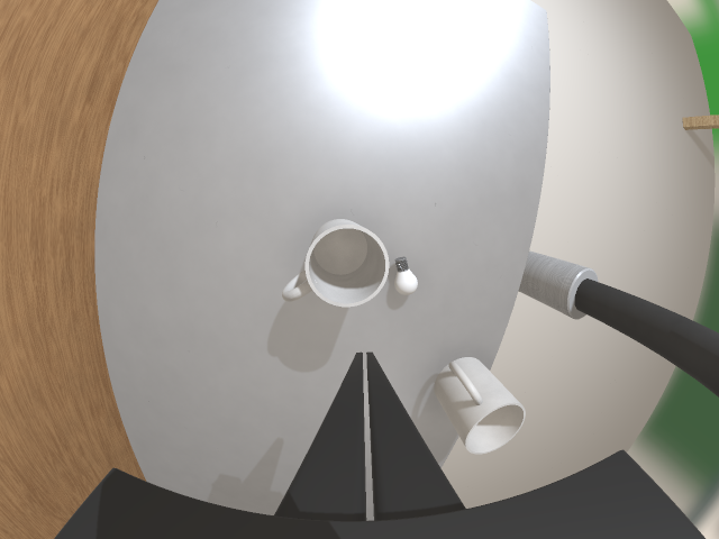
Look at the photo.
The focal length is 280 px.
Operator: Can you see whether the surface at <308, 446> or the bulb @ <404, 277> is farther from the camera?
Robot: The surface at <308, 446>.
Operator: Report the depth value at the surface at <381, 39>.
Robot: 10.5 inches.
Operator: Is the surface at <130, 239> more in the foreground than the surface at <88, 319>?
Robot: Yes.
Operator: How far does the camera sit from the mug @ <342, 265>?
Robot: 12.6 inches.
Operator: How far does the camera sit from the surface at <272, 82>?
Robot: 10.5 inches.
